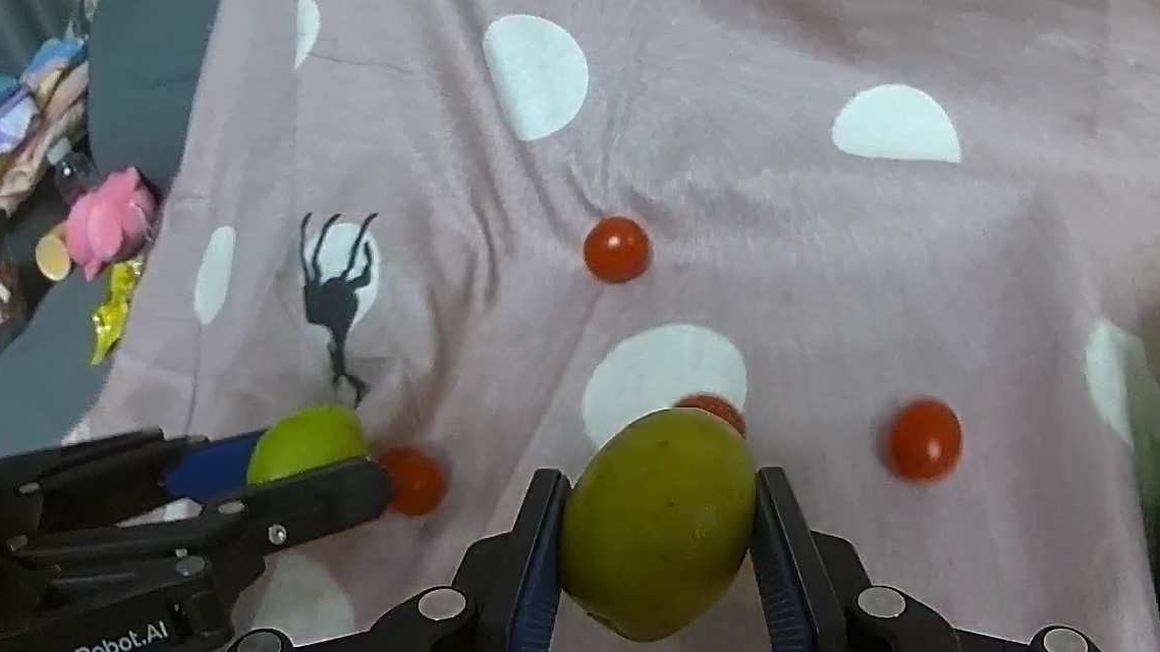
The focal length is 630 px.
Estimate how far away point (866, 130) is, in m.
0.302
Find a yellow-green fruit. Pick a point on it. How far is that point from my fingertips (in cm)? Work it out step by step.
Where the fingertips would meet: at (665, 496), depth ~ 12.9 cm
Yellow-green fruit: at (661, 509), depth ~ 9.8 cm
Ahead = object depth - fingertip depth = 9.8 - 12.9 = -3.1 cm
Right of the fingertips ~ -0.1 cm
Down from the fingertips ~ -0.6 cm
Total distance = sqrt(ahead**2 + right**2 + down**2) = sqrt((-3.1)**2 + (-0.1)**2 + (-0.6)**2) = 3.2 cm
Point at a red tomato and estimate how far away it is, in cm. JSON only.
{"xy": [927, 436], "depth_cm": 18.9}
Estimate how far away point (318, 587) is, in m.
0.199
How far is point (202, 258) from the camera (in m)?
0.373
